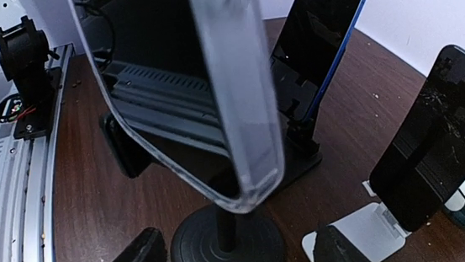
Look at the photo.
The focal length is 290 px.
Query: The arm sets a ruler down so it separates the blue-edged phone near (309, 50) from the dark phone near (451, 126). Which side of the ruler is the dark phone near (451, 126) on in the image, left or right?
A) left
B) right
Result: B
Query: If the blue-edged phone near (309, 50) were pushed sideways toward the image's middle, would it go left or right?
A) right
B) left
Result: B
Query: If a depth cutoff kept only the closer of the blue-edged phone near (309, 50) and the dark phone near (451, 126), would the blue-edged phone near (309, 50) be kept?
A) yes
B) no
Result: B
Query: Would the blue-edged phone near (309, 50) take up more of the picture if it were relocated to the dark phone near (451, 126)'s position?
A) no
B) yes
Result: B
